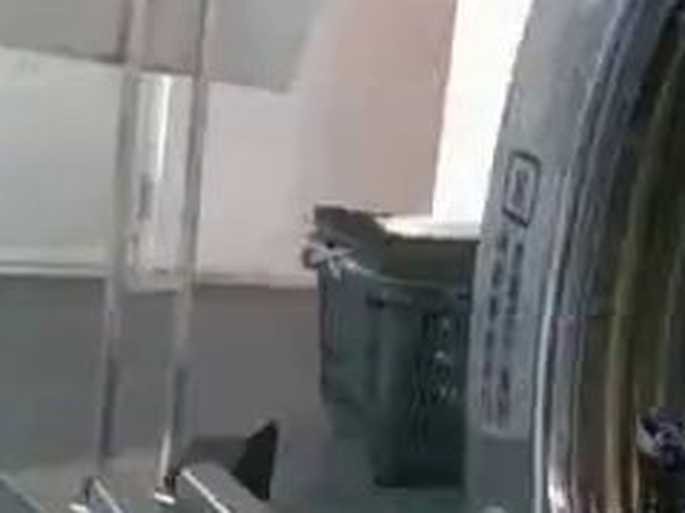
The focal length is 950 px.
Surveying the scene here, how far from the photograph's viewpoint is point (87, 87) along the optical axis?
136.97 inches

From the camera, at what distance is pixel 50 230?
346.4 cm

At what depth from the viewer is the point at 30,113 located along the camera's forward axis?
134.38 inches

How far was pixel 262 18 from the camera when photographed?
165.7cm

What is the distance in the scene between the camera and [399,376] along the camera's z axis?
166.1cm

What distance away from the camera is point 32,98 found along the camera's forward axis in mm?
3411
